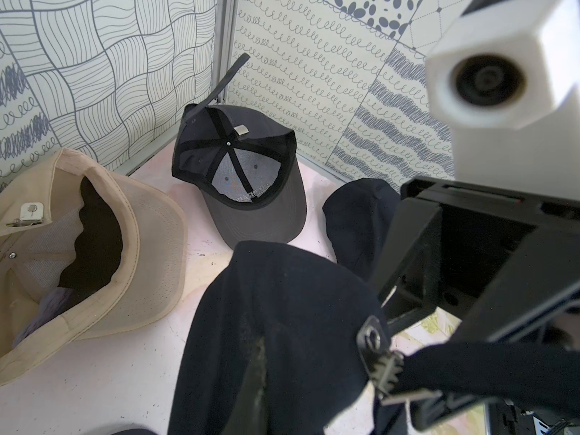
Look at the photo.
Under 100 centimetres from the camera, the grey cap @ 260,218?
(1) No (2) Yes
(2)
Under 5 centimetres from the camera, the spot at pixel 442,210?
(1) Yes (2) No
(2)
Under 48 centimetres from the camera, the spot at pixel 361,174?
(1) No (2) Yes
(1)
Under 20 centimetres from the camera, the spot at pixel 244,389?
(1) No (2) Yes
(2)
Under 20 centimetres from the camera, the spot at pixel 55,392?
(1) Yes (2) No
(2)
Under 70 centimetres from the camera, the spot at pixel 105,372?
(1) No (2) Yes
(2)
